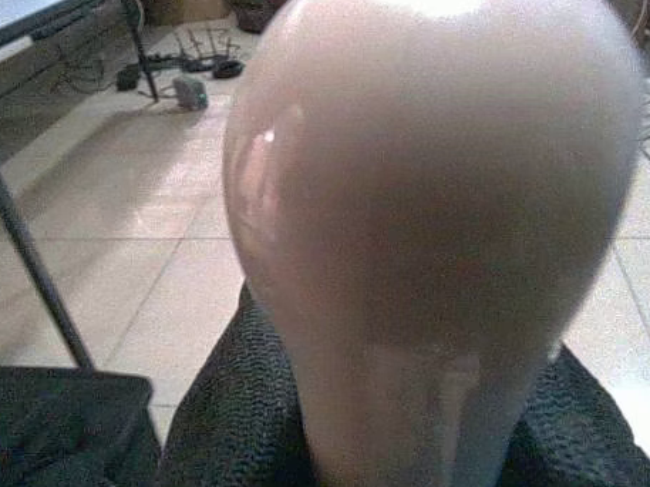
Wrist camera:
Q1. How far away from the viewer does the point at (312, 200) sit? Reply in plain English.
A1. Estimated at 6 centimetres.

Q2. Need the camera-distance difference: the point at (142, 407) minus the point at (370, 81). Reply in plain English.
A2. Around 72 centimetres, I think.

Q3. Compare the depth of the point at (632, 447) and the point at (24, 242); which is closer to the camera? Reply in plain English.
A3. The point at (632, 447).

Q4. Need the closer of the point at (645, 368) and the point at (478, 201) to the camera. Reply in plain English.
A4. The point at (478, 201) is closer.

Q5. Between the point at (370, 81) and the point at (142, 407), how far is it? Reply in plain English.
A5. The distance is about 80 centimetres.

Q6. Please compute the straight-line distance between the point at (632, 447) and the point at (478, 201). Reply in plain English.
A6. Around 4 centimetres.

